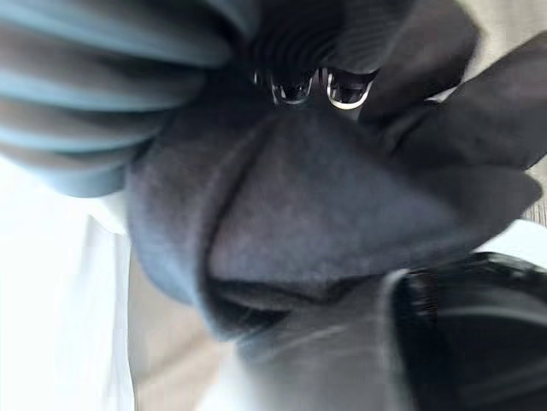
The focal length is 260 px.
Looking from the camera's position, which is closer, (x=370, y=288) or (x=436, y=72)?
(x=370, y=288)

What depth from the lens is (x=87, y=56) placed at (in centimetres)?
4.2

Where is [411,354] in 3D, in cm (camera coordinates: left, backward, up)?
(-4.3, -7.7, -4.2)

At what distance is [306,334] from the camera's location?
0.221ft

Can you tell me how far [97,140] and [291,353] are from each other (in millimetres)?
65

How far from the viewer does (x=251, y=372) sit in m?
0.07

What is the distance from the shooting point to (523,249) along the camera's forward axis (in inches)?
7.70

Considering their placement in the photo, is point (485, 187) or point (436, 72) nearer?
point (485, 187)

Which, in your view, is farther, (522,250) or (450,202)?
(522,250)

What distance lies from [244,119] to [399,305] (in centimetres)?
6.9

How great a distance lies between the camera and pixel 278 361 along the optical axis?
0.07m

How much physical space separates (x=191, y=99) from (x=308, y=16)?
0.106 feet

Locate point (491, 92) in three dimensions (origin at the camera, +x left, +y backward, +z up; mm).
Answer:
(-86, -98, 47)

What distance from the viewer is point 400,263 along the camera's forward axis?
0.06 meters

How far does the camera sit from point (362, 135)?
6.4 centimetres

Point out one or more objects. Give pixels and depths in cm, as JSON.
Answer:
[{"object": "black cloth", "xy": [325, 197], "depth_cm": 5.8}]

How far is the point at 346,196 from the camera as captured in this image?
0.06m
